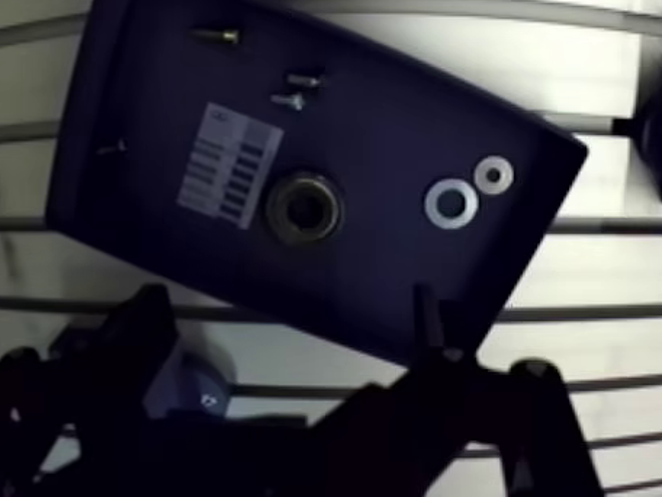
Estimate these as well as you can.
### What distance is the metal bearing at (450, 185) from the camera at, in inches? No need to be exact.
Roughly 10 in

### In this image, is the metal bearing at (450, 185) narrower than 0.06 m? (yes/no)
Yes

